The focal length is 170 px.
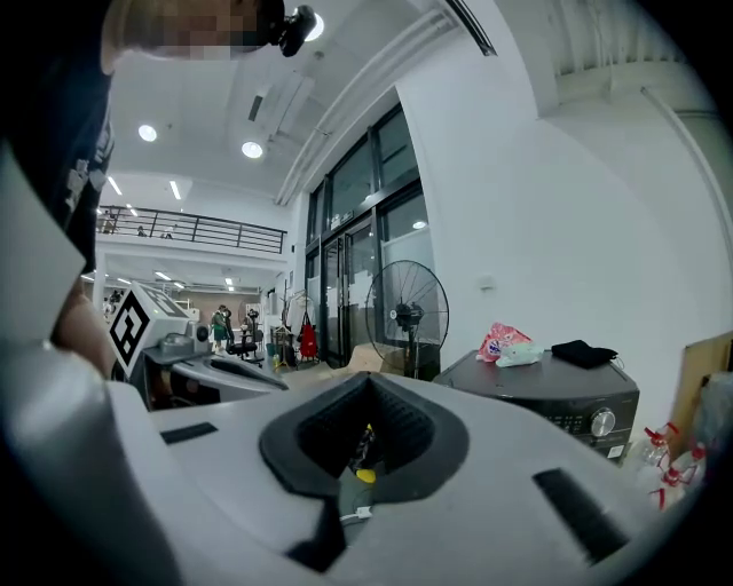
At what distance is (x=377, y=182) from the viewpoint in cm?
259.5

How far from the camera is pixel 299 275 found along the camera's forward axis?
399.7 centimetres

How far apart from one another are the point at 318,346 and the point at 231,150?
17.049 ft

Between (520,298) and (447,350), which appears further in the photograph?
(447,350)

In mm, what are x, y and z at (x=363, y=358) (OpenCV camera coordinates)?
(-41, 749, 1761)

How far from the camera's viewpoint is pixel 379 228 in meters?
2.424

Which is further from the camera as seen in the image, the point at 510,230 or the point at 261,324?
the point at 261,324

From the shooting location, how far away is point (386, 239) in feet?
7.937

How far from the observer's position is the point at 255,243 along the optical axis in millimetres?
4168

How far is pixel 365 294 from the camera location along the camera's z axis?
2.619 m

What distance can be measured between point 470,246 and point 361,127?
355.8 centimetres

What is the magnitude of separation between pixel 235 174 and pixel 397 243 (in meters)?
4.939

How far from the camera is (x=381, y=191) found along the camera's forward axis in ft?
7.635

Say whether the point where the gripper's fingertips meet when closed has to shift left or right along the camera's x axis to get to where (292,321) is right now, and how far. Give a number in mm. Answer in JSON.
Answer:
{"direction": "left", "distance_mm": 1449}

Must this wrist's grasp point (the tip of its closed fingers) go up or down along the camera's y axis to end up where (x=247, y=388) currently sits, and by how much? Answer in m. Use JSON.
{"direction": "down", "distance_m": 0.025}

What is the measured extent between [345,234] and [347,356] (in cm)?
216.4

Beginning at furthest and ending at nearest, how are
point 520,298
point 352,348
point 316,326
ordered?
point 316,326 > point 352,348 > point 520,298

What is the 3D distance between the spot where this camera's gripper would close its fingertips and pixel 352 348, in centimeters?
284.0

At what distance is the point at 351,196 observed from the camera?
10.327ft

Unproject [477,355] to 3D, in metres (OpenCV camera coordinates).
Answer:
(0.485, 0.297, 0.664)

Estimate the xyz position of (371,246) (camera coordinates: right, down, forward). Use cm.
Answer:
(6.4, -64.5, 260.5)

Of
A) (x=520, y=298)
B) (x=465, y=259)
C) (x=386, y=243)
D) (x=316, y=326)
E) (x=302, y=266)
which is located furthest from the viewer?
(x=302, y=266)

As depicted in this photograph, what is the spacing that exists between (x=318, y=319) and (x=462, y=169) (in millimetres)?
3287

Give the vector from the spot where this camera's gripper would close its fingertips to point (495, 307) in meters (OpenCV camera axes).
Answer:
(0.854, 0.072, 0.884)

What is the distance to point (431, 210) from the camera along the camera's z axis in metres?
1.388

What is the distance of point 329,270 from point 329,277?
14.1 centimetres

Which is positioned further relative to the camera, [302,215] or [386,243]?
[302,215]
